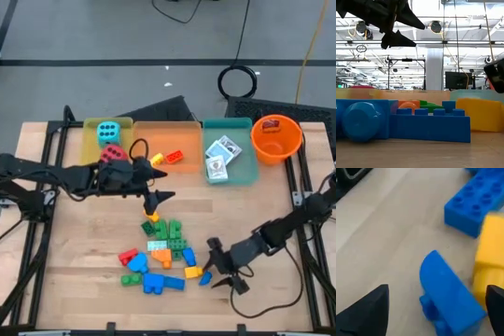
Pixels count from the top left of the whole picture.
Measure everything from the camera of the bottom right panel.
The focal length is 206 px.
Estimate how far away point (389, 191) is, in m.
0.211
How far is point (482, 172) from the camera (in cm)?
17.9
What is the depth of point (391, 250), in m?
0.167
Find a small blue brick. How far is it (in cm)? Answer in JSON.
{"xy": [449, 298], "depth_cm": 10.6}
